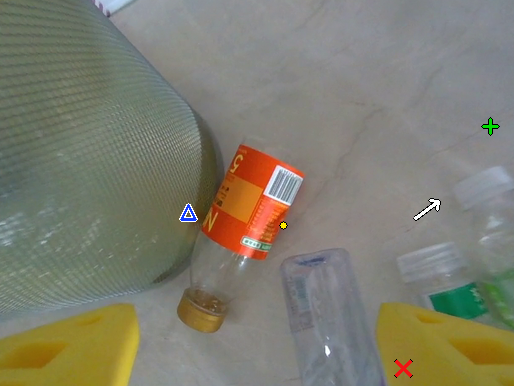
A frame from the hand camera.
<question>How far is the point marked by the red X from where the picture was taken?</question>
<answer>79 mm</answer>
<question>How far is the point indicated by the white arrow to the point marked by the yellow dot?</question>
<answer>125 mm</answer>
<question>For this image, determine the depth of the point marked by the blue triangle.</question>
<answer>259 mm</answer>
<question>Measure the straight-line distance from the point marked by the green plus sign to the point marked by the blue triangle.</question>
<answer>243 mm</answer>
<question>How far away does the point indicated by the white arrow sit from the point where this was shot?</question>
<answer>256 mm</answer>
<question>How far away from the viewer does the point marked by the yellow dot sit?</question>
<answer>293 mm</answer>
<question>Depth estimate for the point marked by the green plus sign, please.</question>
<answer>255 mm</answer>
